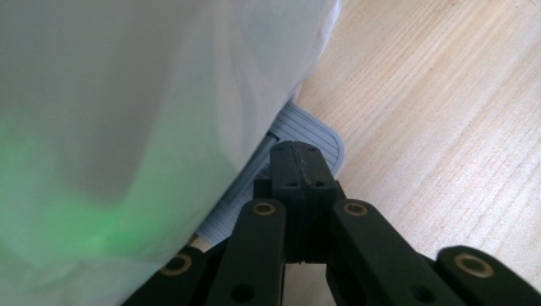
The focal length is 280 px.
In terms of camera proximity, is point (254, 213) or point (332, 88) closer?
point (254, 213)

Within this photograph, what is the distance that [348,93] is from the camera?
137mm

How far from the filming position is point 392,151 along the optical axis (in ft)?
0.401

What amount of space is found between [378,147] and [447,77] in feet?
0.162

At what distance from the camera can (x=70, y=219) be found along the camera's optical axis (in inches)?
2.91

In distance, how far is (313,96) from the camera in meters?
0.140

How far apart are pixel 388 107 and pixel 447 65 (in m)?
0.036

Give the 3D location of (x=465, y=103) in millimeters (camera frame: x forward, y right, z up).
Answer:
(124, 88, 22)

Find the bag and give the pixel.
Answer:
(126,96)

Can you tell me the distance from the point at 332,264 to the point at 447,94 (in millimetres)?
100

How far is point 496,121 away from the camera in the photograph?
4.65 inches

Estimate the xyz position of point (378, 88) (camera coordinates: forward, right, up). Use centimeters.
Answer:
(13.5, 5.3, 3.2)

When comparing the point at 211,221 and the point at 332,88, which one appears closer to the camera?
the point at 211,221

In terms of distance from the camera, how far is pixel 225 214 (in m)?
0.109

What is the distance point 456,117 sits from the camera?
12.2cm

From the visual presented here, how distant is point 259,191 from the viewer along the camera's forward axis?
90mm

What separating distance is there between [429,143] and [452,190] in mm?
22
